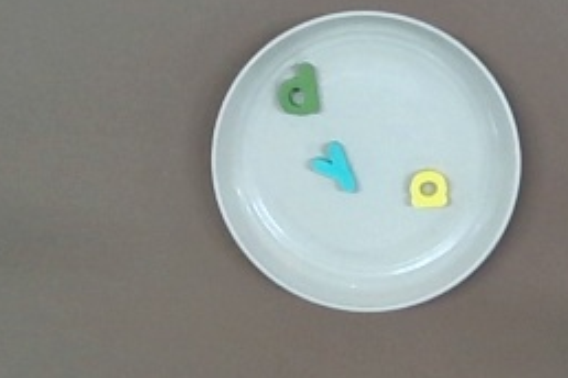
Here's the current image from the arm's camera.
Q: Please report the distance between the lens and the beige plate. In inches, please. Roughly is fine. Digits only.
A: 23
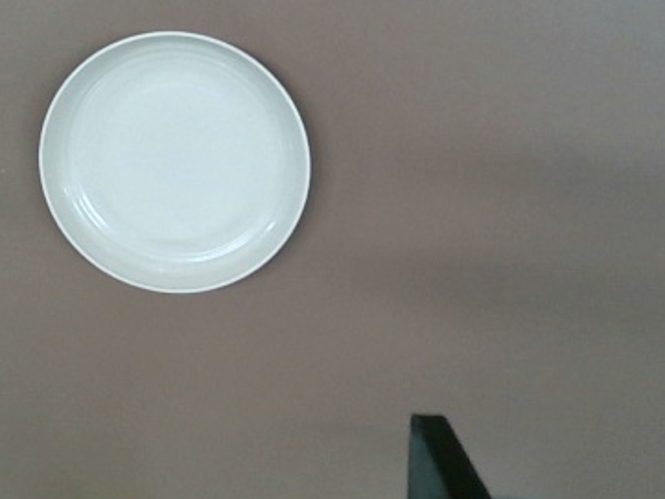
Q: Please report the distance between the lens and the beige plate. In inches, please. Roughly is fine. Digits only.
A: 21
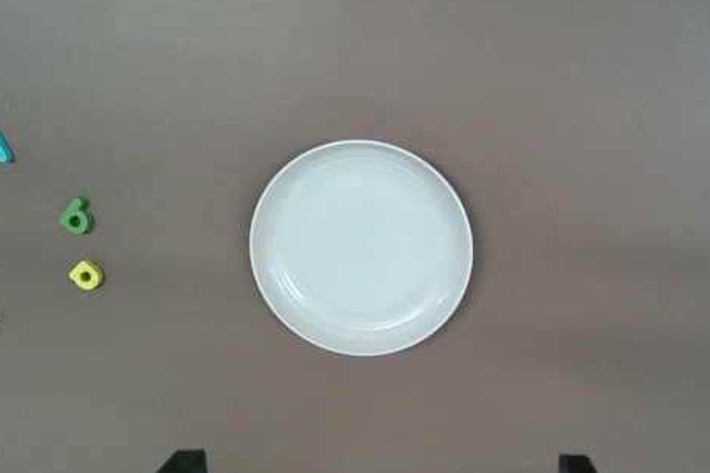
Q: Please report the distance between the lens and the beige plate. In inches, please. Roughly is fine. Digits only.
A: 22
